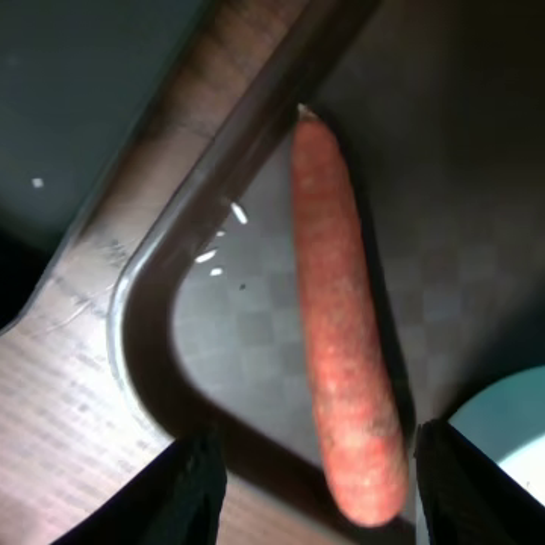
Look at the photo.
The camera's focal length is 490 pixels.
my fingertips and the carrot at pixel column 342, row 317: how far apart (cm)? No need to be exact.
5 cm
